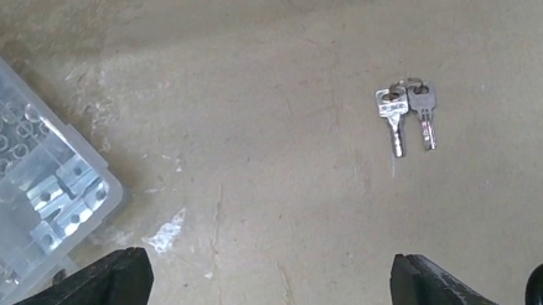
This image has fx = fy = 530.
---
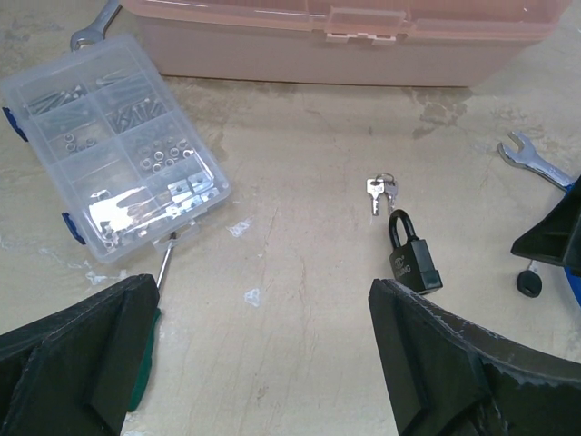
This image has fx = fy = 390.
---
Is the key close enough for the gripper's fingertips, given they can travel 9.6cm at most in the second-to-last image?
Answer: Nope
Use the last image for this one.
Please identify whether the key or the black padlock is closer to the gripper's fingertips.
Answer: The black padlock
